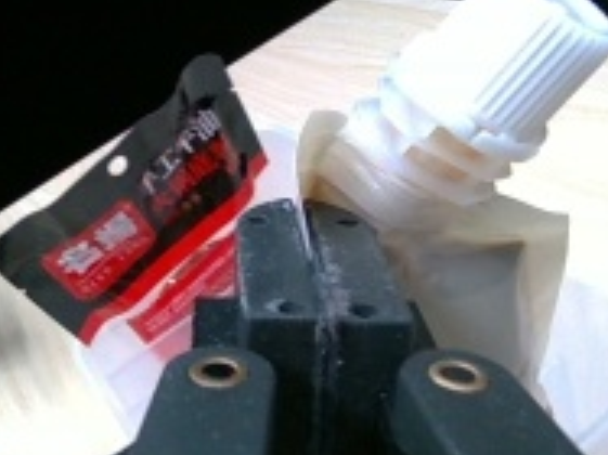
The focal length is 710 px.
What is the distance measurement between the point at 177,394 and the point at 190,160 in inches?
8.81

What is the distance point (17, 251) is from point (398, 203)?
183 mm

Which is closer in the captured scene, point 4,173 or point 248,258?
point 248,258

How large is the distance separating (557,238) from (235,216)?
182 millimetres

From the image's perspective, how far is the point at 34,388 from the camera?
0.398m

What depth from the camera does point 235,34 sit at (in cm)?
125.1

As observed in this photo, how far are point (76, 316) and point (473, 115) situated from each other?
0.735 ft

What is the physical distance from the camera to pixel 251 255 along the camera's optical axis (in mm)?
94

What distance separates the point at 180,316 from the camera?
29.8 centimetres

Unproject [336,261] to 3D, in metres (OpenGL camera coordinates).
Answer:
(0.004, -0.004, -0.092)

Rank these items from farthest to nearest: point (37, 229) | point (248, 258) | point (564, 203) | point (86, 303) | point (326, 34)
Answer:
point (326, 34), point (564, 203), point (86, 303), point (37, 229), point (248, 258)

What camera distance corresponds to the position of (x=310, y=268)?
9.3cm

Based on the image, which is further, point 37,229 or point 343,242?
point 37,229

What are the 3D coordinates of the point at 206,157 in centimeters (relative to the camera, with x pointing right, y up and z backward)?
(-4.1, 2.9, -28.8)

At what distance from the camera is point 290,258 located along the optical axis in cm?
9.4

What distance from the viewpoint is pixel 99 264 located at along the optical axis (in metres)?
0.277

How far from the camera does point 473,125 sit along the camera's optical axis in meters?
0.093
